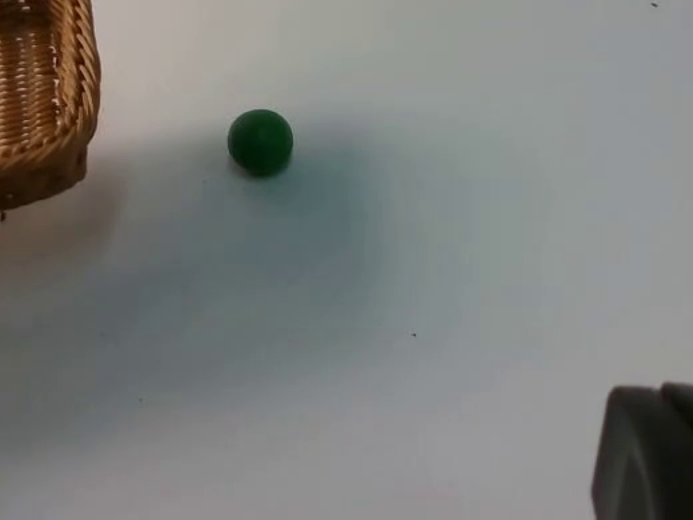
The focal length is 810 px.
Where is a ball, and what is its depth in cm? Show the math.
Position in the image: (260, 142)
Edge pixels: (260, 110), (260, 178)
Apparent span = 178 - 110 = 68 px
Physical span ≈ 4.6 cm
Distance from the camera = focal length * physical span / apparent span = 810 * 4.6 / 68 = 54.8 cm
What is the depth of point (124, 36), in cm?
67.8
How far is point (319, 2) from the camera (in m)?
0.692
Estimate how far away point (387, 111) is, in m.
0.593
